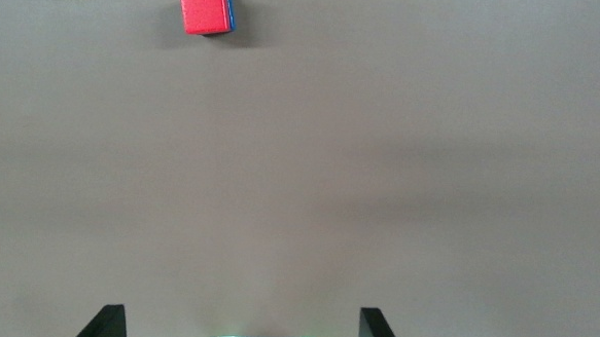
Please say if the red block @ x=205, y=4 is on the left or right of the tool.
Left, I think.
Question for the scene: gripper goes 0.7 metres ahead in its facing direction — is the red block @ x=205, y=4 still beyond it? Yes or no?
No
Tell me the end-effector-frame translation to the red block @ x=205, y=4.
You'd move 0.067 metres to the left, 0.223 metres up and 0.336 metres forward.
